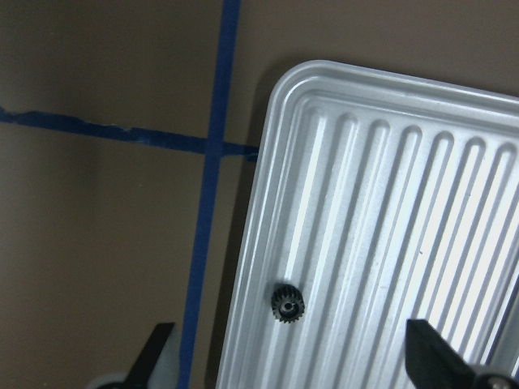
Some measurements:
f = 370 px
(1) In the picture, is moving to the ribbed metal tray @ (383, 207) from the centre a move away from or towards the left edge?
Solution: away from
(2) To reach the ribbed metal tray @ (383, 207) from the image centre, should the gripper move towards or away from the image's left edge?
Solution: away from
